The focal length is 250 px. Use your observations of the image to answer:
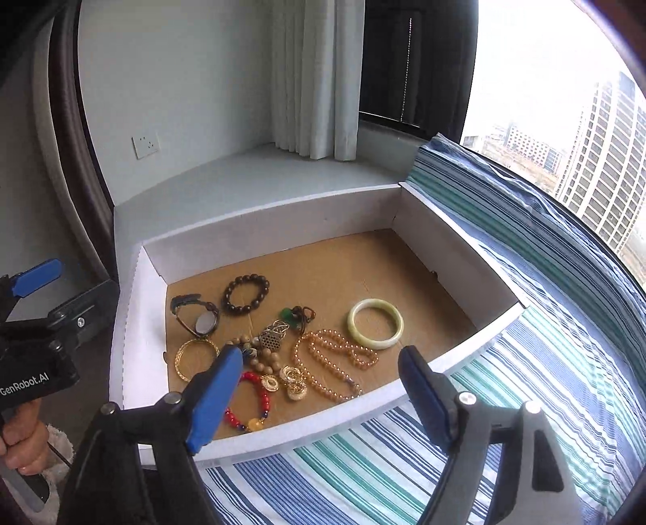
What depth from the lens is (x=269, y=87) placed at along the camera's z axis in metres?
0.729

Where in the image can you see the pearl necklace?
(324, 362)

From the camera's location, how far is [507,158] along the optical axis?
519 mm

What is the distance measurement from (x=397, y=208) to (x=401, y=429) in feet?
1.264

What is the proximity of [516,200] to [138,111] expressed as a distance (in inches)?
43.74

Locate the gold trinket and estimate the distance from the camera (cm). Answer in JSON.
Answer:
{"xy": [296, 382], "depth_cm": 27.9}

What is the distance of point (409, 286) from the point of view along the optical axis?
38.7 cm

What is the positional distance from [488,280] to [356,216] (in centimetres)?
25.6

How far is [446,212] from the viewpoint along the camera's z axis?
0.558 meters

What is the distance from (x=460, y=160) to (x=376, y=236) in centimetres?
36.6

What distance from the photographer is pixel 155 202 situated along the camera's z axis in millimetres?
604

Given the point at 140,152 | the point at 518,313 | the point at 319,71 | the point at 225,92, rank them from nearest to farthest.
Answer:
the point at 518,313, the point at 319,71, the point at 140,152, the point at 225,92

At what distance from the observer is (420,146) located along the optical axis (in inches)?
23.27

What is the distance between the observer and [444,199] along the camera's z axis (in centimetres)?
58.0

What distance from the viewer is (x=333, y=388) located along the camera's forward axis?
276 mm

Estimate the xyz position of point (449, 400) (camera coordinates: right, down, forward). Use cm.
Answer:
(4.5, 4.2, 6.9)

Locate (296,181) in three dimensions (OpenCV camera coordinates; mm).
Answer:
(-63, -265, 642)

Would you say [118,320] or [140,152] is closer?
[118,320]

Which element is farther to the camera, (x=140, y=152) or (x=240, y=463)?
(x=140, y=152)

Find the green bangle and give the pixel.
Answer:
[374, 323]
